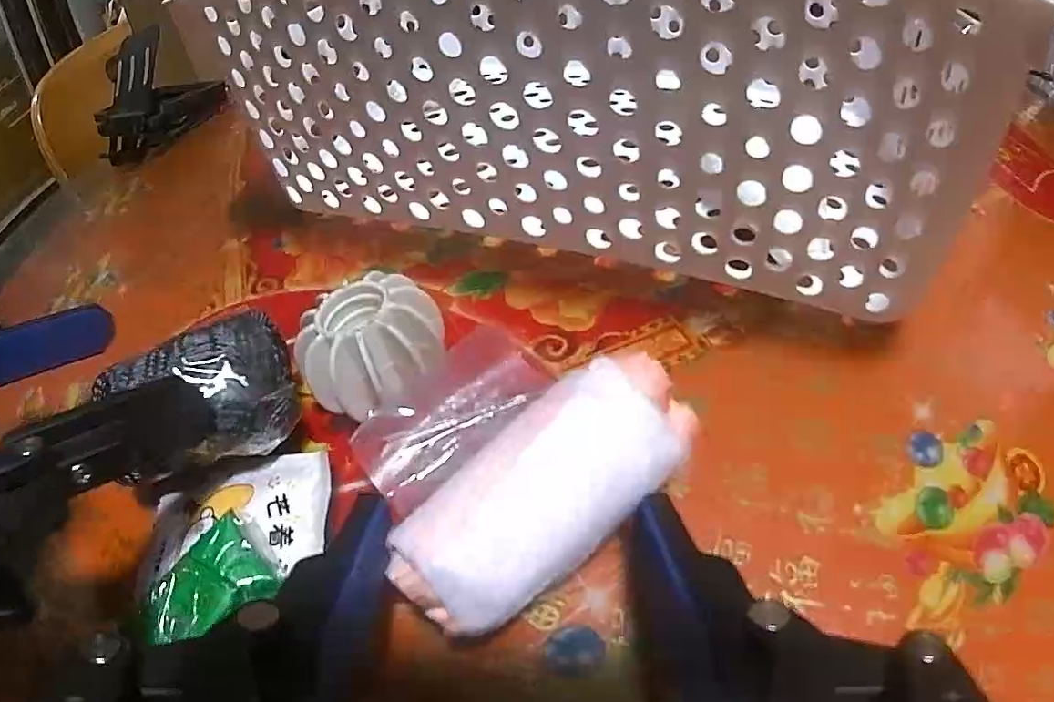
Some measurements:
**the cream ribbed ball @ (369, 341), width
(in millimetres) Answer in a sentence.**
Side to side, the width of the cream ribbed ball @ (369, 341) is about 42mm.

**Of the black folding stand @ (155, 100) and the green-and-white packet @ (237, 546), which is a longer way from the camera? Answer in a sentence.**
Of the black folding stand @ (155, 100) and the green-and-white packet @ (237, 546), the more remote from the camera is the black folding stand.

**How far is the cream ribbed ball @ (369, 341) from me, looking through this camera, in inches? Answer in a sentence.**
Measured from the camera, the cream ribbed ball @ (369, 341) is 5.5in away.

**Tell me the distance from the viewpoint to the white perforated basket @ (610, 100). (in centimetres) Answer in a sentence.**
From where the picture was taken, the white perforated basket @ (610, 100) is about 13.0cm away.

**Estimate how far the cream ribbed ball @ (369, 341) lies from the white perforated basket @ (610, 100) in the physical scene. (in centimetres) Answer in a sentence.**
The actual distance between the white perforated basket @ (610, 100) and the cream ribbed ball @ (369, 341) is close to 8.7cm.

